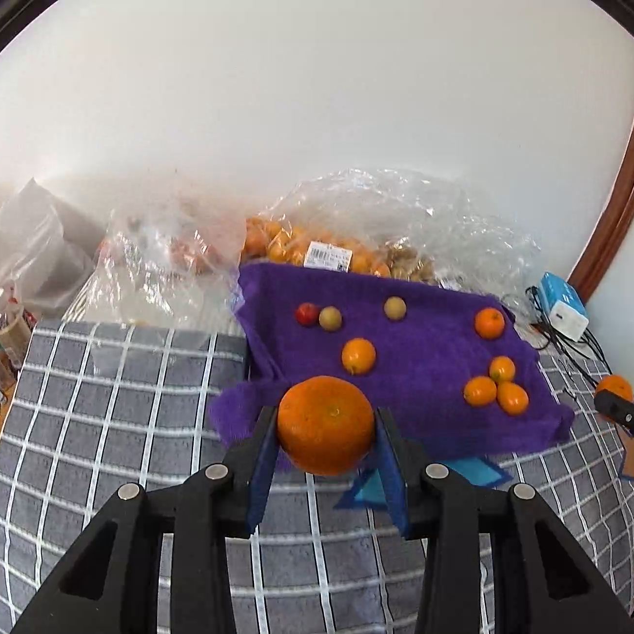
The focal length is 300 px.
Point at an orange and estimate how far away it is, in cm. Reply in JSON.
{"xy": [326, 425], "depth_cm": 10.1}
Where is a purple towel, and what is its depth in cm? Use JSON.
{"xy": [428, 351], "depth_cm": 32.0}
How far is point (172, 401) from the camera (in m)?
0.221
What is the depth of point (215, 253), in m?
0.302
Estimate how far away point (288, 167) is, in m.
0.387
